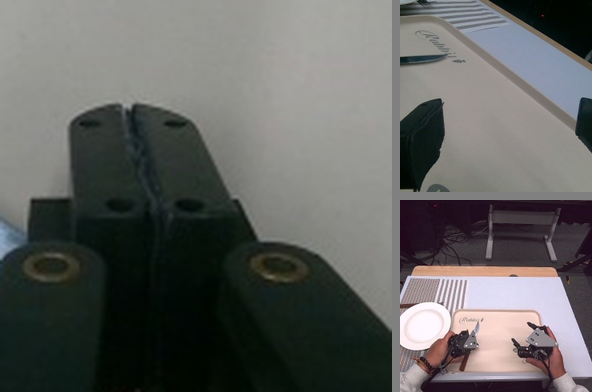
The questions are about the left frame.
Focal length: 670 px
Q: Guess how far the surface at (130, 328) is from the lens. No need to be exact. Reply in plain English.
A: In this image, the depth of the surface at (130, 328) is roughly 0.09 metres.
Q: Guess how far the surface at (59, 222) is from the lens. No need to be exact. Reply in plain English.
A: In this image, the depth of the surface at (59, 222) is roughly 0.09 metres.
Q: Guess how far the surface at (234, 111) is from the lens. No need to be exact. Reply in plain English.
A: In this image, the depth of the surface at (234, 111) is roughly 0.11 metres.
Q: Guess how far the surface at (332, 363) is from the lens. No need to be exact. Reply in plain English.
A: In this image, the depth of the surface at (332, 363) is roughly 0.07 metres.
